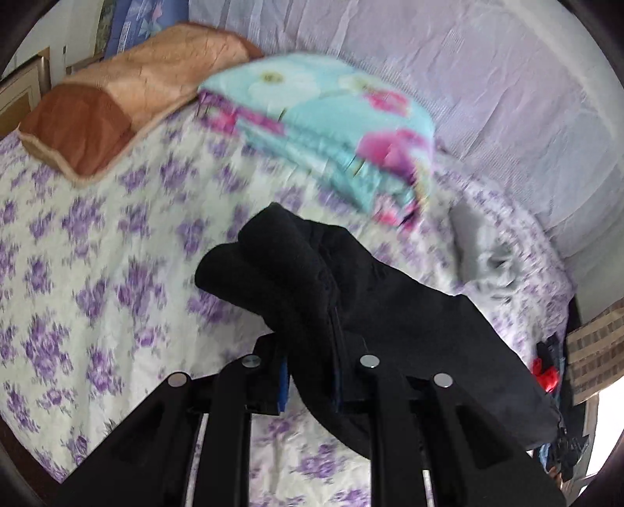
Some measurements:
The surface at (x=108, y=206) has a depth from the camera of 22 centimeters.
The distance separating the surface at (x=108, y=206) and the surface at (x=495, y=147) is roughly 90 centimeters.
Out of the surface at (x=470, y=120) and the surface at (x=352, y=200), the one further from the camera is the surface at (x=470, y=120).
The distance from the camera to the surface at (x=406, y=159) is 32 centimeters.
Measured from the camera, the closer of the surface at (x=500, y=259) and the surface at (x=495, y=147) is the surface at (x=500, y=259).
The camera is separated from the surface at (x=487, y=311) by 42 centimeters.
